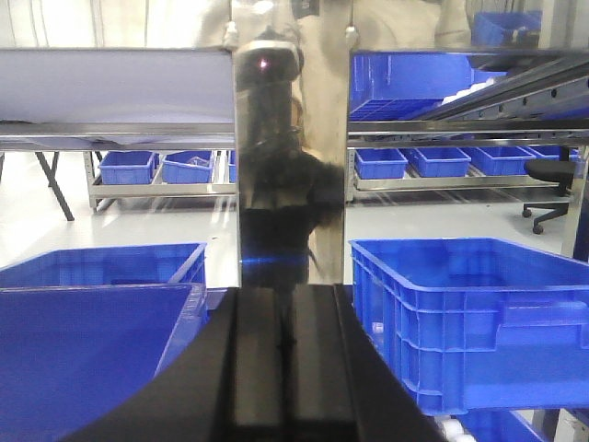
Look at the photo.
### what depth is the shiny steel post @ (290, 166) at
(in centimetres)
The shiny steel post @ (290, 166) sits about 22cm away.

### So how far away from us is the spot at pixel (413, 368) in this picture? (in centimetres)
Estimated at 56cm.

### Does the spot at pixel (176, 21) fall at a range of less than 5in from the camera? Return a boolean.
False

